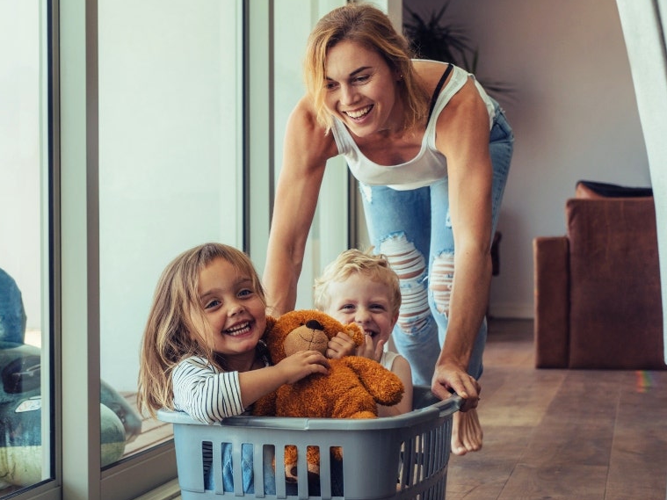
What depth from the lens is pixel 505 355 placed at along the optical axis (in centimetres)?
466

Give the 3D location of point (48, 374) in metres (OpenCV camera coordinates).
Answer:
(-0.53, 0.23, 1.65)

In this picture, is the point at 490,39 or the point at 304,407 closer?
the point at 304,407

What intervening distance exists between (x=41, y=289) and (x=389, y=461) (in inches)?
34.3

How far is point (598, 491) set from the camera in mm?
1944

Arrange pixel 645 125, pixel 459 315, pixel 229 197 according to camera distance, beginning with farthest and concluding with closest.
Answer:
1. pixel 229 197
2. pixel 459 315
3. pixel 645 125

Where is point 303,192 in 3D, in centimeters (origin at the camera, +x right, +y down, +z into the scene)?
(-6, -11, 170)

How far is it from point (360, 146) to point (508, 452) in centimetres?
103

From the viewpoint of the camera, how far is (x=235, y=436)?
106cm

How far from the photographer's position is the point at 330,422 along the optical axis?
1.02m

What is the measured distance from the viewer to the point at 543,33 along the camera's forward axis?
22.6ft

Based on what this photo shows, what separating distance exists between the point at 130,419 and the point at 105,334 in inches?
8.8

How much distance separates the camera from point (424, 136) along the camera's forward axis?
171 cm

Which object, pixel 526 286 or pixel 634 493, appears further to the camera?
pixel 526 286

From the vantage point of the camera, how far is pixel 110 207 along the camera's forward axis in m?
1.84

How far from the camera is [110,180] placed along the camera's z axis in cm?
185

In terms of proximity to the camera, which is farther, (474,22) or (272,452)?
(474,22)

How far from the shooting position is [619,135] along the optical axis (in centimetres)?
671

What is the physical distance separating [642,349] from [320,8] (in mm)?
2105

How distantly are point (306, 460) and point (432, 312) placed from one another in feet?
3.03

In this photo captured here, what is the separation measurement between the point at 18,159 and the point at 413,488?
0.92 metres

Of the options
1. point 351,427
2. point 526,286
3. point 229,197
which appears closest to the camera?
point 351,427

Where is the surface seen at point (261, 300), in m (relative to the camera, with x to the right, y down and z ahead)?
(-0.10, 0.07, 1.27)
